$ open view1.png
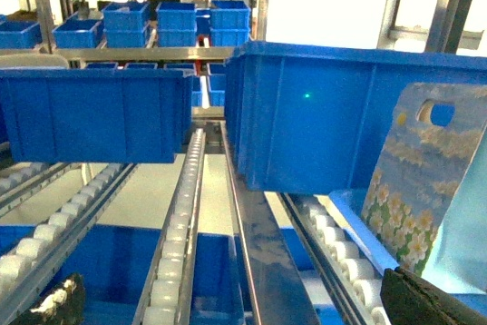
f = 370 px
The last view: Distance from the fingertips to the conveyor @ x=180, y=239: 30 cm.
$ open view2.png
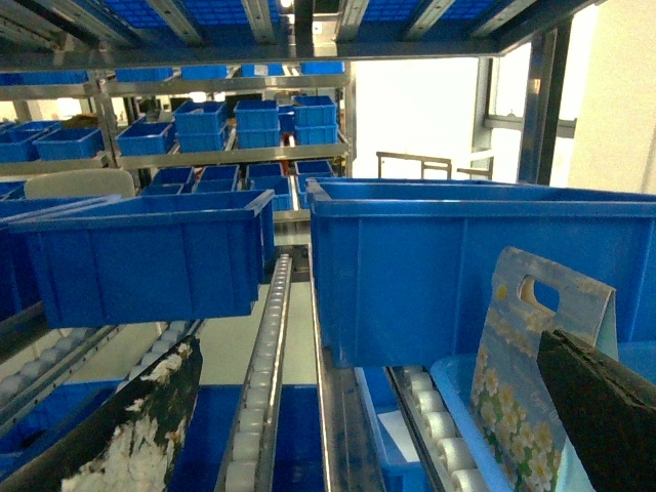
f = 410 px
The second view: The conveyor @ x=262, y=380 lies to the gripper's left.
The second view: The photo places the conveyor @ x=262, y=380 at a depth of 47 cm.
